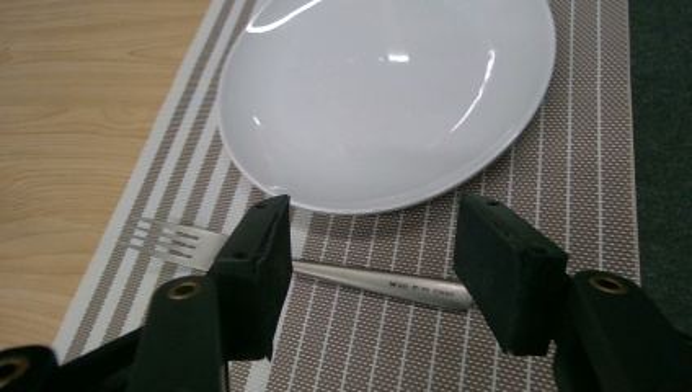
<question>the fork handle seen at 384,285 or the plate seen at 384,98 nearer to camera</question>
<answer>Closer: the fork handle</answer>
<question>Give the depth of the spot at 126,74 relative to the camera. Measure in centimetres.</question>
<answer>That's 30.7 cm.</answer>
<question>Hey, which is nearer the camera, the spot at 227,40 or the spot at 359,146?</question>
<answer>The spot at 359,146 is nearer.</answer>
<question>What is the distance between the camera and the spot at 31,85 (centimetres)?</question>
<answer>It's roughly 34.4 cm from the lens.</answer>
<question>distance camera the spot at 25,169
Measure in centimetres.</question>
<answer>Around 29.6 cm.</answer>
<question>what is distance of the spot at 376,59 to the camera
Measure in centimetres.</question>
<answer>Somewhere near 23.0 cm.</answer>
